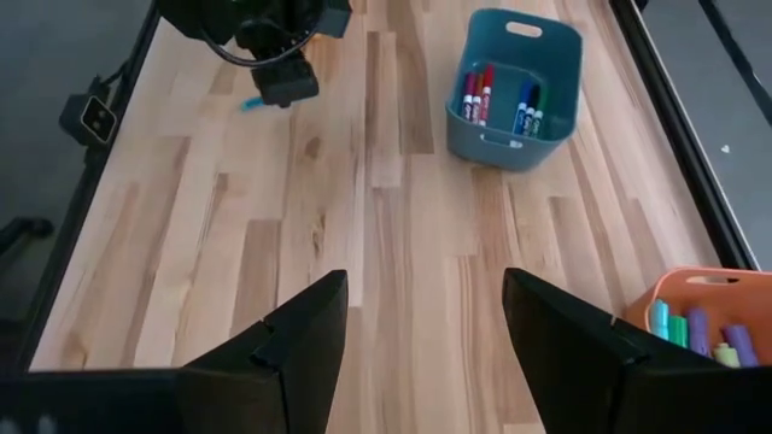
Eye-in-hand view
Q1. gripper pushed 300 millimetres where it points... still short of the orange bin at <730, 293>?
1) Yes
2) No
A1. 2) No

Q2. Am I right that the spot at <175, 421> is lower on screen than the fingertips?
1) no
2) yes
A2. 2) yes

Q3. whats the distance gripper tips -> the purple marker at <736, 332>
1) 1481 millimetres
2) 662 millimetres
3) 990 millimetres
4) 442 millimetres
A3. 4) 442 millimetres

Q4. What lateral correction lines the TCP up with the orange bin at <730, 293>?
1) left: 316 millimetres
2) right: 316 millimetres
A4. 2) right: 316 millimetres

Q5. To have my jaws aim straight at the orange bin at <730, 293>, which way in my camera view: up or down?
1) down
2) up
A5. 1) down

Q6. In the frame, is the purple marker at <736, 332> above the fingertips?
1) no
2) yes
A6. 1) no

